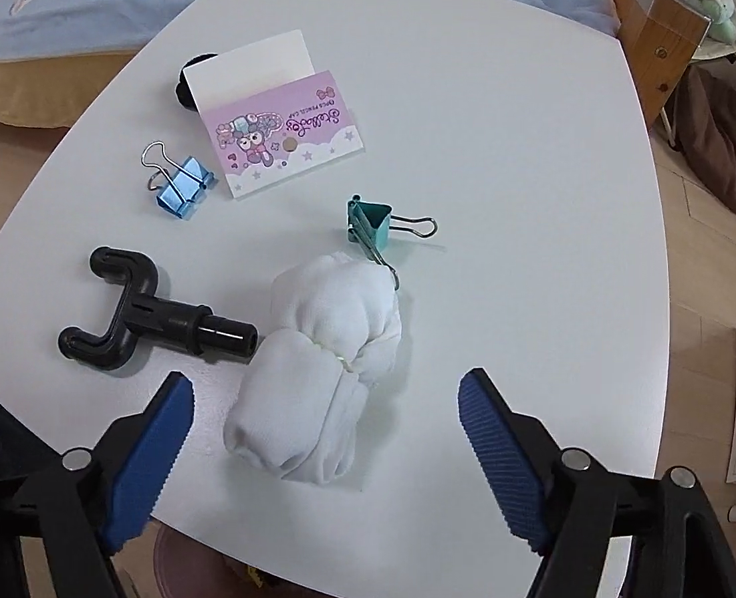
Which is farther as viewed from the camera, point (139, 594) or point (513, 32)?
point (139, 594)

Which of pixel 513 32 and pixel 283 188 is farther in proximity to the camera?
pixel 513 32

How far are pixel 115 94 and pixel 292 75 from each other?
4.84 inches

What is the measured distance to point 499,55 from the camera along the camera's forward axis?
217 millimetres

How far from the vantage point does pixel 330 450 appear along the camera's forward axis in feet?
0.349

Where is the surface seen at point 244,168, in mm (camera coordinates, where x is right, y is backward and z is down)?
(-53, -166, -57)

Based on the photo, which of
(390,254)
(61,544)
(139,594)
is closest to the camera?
(61,544)

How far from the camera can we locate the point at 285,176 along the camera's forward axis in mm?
172

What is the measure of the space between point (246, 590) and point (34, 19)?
953mm

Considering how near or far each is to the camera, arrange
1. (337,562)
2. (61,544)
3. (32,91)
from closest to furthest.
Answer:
(61,544), (337,562), (32,91)

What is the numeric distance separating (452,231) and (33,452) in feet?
1.133

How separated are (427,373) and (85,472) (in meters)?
0.113

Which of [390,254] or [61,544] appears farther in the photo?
[390,254]

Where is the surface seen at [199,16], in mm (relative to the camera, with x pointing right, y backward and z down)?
(-121, -234, -210)

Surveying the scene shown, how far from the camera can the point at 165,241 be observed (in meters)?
0.161

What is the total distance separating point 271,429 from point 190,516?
63mm

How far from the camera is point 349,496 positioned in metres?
0.128

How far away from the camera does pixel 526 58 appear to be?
218 millimetres

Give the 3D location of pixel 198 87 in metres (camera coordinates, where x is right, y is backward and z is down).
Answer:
(-0.080, -0.167, -0.101)

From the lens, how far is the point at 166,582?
1.049 ft

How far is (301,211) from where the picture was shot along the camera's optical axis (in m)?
0.168

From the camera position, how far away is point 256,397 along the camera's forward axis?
10.3 centimetres

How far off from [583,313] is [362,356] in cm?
9.8
